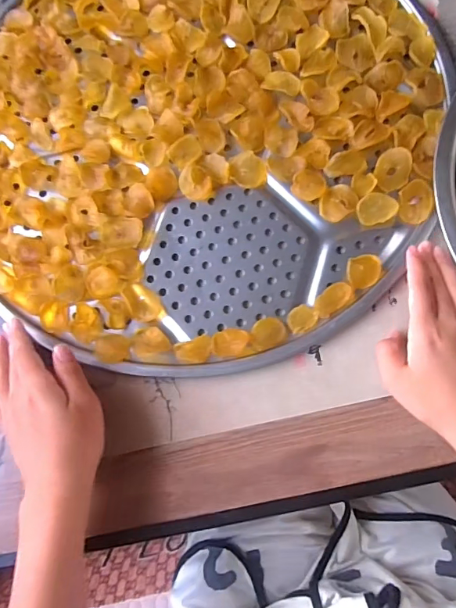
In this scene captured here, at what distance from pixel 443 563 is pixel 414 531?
37 millimetres

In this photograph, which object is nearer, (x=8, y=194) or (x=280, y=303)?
(x=280, y=303)

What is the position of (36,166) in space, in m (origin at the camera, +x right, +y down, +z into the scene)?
(-0.186, -0.136, 0.478)

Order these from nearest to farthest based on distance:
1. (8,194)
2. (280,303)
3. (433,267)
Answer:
(433,267) < (280,303) < (8,194)

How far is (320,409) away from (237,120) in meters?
0.291

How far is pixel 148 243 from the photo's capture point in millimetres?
441

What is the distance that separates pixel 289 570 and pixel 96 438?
0.237 m

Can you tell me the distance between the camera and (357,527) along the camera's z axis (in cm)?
44.4

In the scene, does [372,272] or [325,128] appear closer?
[372,272]

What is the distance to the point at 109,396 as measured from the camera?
0.413 meters

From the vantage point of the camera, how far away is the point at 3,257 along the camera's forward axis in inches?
17.89

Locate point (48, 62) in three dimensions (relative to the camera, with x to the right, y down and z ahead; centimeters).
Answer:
(-18.7, -25.6, 50.9)

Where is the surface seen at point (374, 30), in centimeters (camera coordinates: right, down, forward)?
(15.1, -28.1, 45.1)

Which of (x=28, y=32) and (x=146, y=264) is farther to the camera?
(x=28, y=32)

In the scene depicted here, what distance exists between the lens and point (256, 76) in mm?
460

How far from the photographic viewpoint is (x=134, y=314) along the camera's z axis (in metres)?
0.422

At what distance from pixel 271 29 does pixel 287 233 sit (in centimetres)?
22.5

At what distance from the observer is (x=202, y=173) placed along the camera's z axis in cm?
44.4

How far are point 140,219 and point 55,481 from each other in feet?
0.771

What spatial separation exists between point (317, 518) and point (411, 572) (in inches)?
3.94

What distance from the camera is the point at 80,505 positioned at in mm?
350

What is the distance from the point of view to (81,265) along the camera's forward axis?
0.442m

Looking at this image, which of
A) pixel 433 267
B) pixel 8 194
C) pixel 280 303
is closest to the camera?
pixel 433 267
